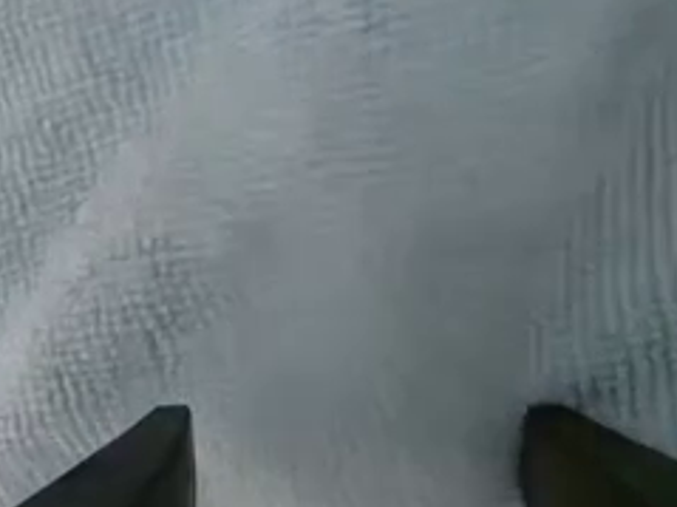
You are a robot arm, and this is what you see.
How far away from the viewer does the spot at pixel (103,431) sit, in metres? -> 0.127 metres.
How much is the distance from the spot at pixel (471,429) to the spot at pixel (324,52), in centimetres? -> 5.0 centimetres.
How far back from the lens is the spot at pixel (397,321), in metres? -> 0.114 metres.
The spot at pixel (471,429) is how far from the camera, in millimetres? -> 115 millimetres.
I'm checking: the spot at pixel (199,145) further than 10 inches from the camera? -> No.
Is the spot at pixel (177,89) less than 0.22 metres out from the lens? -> Yes.
